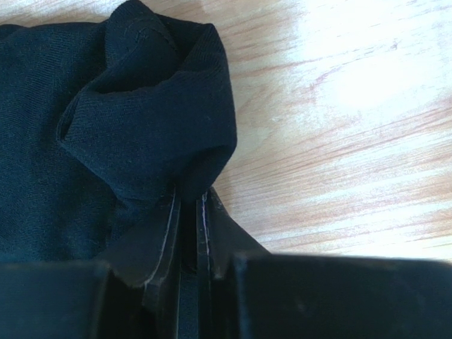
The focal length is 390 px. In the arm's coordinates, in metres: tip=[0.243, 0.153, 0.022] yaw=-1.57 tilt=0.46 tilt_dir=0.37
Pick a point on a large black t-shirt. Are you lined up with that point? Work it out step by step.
Large black t-shirt: at (7, 136)
Spot straight below the gripper: (190, 180)
Gap right in the picture ≈ -0.072 m
Gap up in the picture ≈ 0.020 m
Picture right, in the arm's axes = (cos(yaw), sin(yaw)) = (cos(-1.57), sin(-1.57)) = (0.001, -1.000)
Picture up, in the arm's axes = (-sin(yaw), cos(yaw)) = (1.000, 0.001)
Move = gap right * picture right + gap up * picture up = -0.072 * (0.001, -1.000) + 0.020 * (1.000, 0.001) = (0.020, 0.072) m
Target = tip + move = (0.243, 0.153) + (0.020, 0.072) = (0.263, 0.225) m
Length of the move = sqrt(0.020^2 + 0.072^2) = 0.075 m
Lined up (within 0.02 m)? 0.075 >= 0.02, so no
